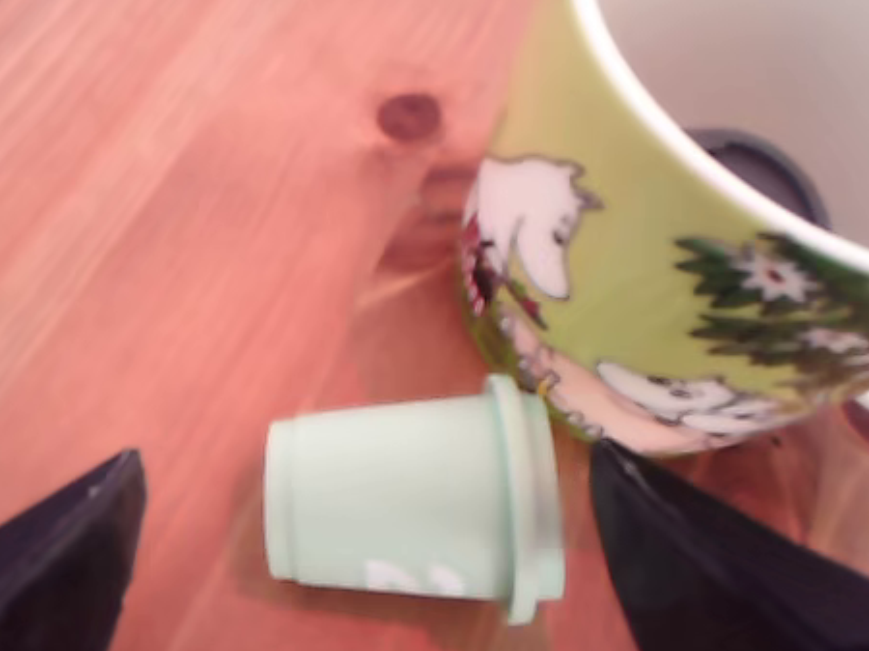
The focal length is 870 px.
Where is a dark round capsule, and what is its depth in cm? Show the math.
Position in the image: (763, 169)
Edges: (714, 129), (827, 214)
Span in pixels = sqrt((827 - 714)**2 + (214 - 129)**2) = 141 px
Physical span ~ 2.1 cm
Distance = focal length * physical span / span in pixels = 870 * 2.1 / 141 = 13.0 cm
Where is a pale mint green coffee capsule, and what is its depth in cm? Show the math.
Position in the image: (412, 499)
Edges: (264, 518), (559, 496)
Span in pixels = sqrt((559 - 264)**2 + (518 - 496)**2) = 296 px
Physical span ~ 4.3 cm
Distance = focal length * physical span / span in pixels = 870 * 4.3 / 296 = 12.6 cm
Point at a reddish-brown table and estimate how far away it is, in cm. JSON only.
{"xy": [51, 153], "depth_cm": 17.5}
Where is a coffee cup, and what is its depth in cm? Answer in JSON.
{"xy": [671, 290], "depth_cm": 10.9}
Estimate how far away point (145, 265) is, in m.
0.17
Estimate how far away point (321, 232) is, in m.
0.17
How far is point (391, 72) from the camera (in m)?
0.20
